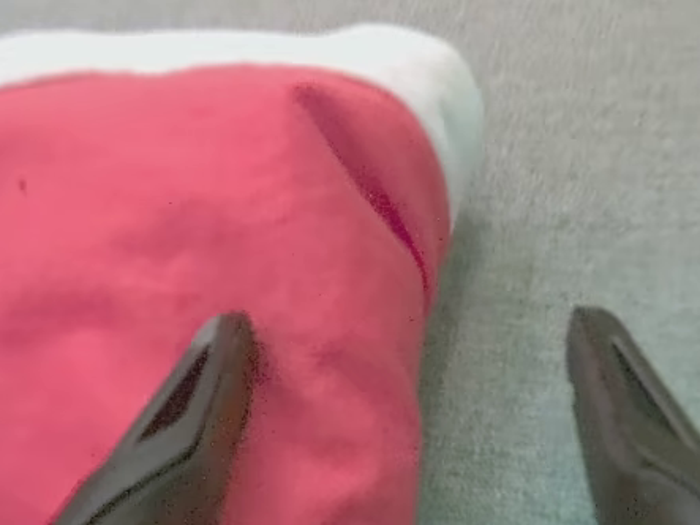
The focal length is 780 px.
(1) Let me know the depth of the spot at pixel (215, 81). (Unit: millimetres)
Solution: Close to 134 millimeters.
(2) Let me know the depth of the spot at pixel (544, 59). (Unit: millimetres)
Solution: Close to 197 millimeters.
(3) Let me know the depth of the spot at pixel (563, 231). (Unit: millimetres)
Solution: Close to 156 millimeters.
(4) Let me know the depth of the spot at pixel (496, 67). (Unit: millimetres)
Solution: Close to 200 millimeters.
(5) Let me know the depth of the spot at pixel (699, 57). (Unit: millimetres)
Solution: Close to 182 millimeters.
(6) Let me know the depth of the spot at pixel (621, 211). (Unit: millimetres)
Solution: Close to 155 millimeters.
